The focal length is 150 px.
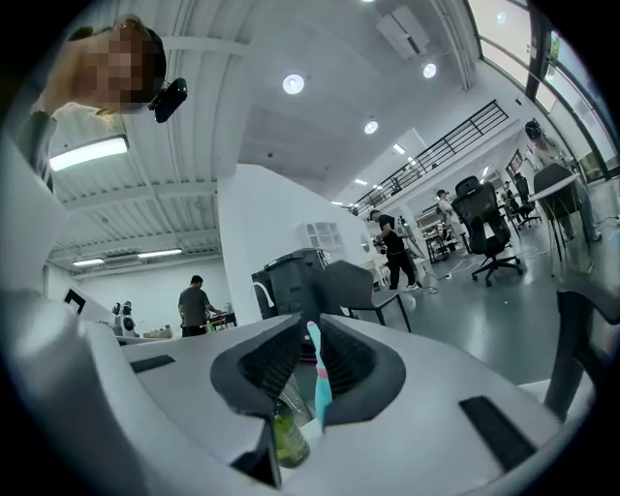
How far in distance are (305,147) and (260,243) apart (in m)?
4.864

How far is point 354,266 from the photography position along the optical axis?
3.230 feet

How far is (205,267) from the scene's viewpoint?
3891mm

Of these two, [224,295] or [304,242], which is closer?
[304,242]

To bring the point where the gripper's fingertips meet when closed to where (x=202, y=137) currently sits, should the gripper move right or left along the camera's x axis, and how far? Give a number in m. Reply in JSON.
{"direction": "left", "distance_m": 1.261}

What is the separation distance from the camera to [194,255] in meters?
3.806

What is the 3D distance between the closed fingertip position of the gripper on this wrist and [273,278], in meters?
1.439

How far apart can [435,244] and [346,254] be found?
3.016 m

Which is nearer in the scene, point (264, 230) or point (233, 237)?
point (233, 237)

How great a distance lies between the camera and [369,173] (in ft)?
21.418

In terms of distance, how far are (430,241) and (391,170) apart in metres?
4.045

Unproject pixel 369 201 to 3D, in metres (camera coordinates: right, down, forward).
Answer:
(2.735, -1.971, 6.413)

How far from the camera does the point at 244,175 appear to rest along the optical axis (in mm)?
2693

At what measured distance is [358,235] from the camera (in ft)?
13.214

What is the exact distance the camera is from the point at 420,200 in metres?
4.638

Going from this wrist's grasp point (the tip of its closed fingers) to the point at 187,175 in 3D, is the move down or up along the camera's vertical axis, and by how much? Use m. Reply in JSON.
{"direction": "up", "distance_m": 1.054}

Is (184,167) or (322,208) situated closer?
(184,167)

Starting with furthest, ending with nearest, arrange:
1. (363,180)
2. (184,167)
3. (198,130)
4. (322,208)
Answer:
(363,180) → (322,208) → (184,167) → (198,130)

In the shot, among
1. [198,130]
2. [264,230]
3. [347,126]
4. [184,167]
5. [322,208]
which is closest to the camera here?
[198,130]

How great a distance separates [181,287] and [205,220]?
2.337 metres

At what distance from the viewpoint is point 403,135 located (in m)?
4.721

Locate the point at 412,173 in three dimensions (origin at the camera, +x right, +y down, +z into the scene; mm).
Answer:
(3982, -2768, 4756)

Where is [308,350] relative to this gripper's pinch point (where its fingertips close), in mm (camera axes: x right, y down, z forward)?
(-13, 877, 1012)

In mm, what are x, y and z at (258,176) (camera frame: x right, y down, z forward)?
(-1146, -1468, 2919)

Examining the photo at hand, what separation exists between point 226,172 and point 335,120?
4819 millimetres

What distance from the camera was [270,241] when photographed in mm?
2479

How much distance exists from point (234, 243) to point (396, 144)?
7.364 m
